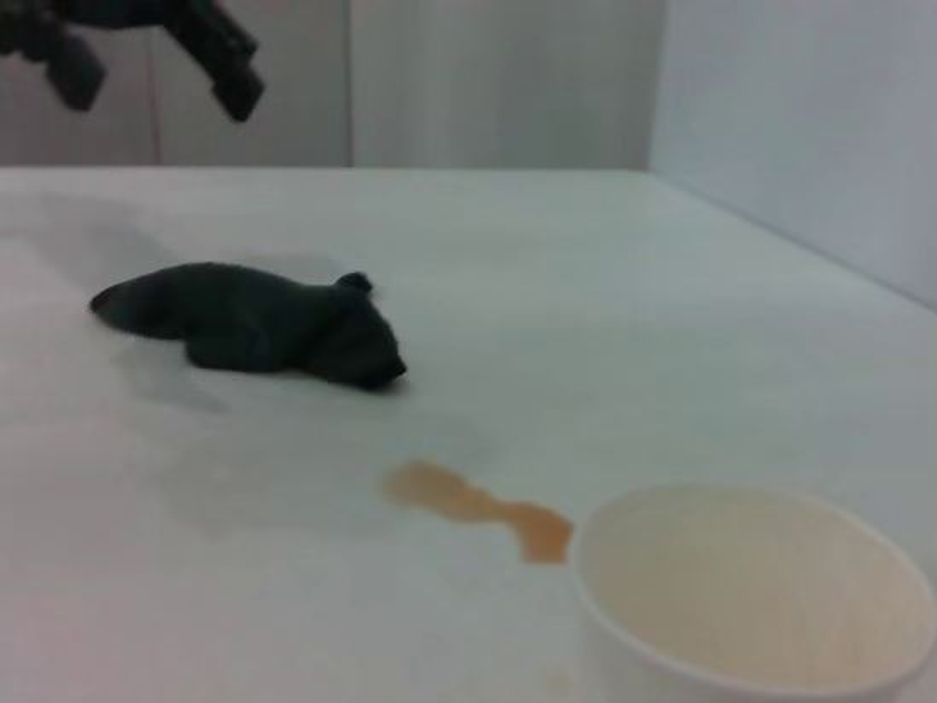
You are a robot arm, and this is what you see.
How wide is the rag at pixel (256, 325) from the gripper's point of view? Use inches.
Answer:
I'd say 1.8 inches.
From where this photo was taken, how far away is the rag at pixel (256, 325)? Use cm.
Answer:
Its depth is about 43.4 centimeters.
